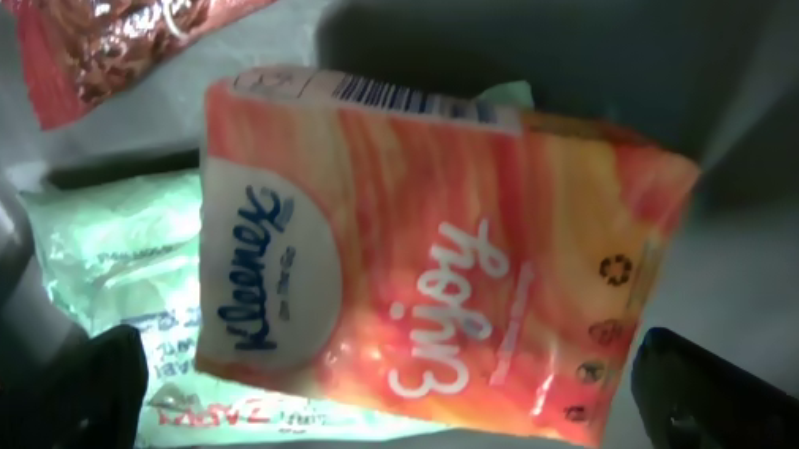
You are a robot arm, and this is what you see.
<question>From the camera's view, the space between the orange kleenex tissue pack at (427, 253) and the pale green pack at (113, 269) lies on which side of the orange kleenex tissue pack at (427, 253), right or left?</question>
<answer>Left</answer>
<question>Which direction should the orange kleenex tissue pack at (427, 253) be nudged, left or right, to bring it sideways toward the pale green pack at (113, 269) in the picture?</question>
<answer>Left</answer>
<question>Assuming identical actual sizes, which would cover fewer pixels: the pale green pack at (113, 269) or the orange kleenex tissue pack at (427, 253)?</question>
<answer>The pale green pack</answer>
